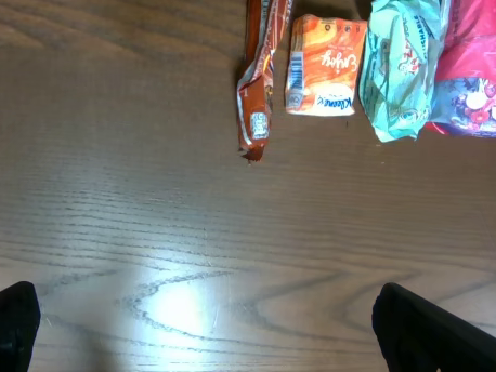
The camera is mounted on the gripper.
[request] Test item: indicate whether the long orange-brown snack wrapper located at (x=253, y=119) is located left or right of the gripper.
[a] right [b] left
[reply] [a] right
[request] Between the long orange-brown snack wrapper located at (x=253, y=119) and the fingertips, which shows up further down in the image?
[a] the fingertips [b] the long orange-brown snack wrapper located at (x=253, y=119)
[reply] [a] the fingertips
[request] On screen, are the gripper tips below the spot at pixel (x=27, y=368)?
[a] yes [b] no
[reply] [b] no
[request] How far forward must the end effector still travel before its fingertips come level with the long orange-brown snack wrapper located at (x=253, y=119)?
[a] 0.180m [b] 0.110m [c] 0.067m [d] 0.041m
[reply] [a] 0.180m
